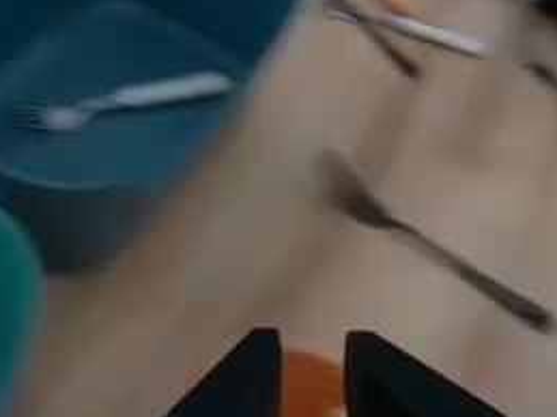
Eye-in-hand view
Compare the depth of the spot at (35, 147) and the spot at (353, 93); which is closer to the camera? the spot at (35, 147)
Compare the depth of the spot at (5, 256) and the spot at (553, 254); which is closer to the camera? the spot at (5, 256)
Compare the depth of the spot at (439, 293) and the spot at (469, 147); which is closer to the camera? the spot at (439, 293)
How far is the spot at (267, 91) from where the picture was taken? No need to be exact. roughly 56 cm
Quick check: how far is the spot at (469, 147) from the spot at (353, 93)? No need to be exact. roughly 11 cm
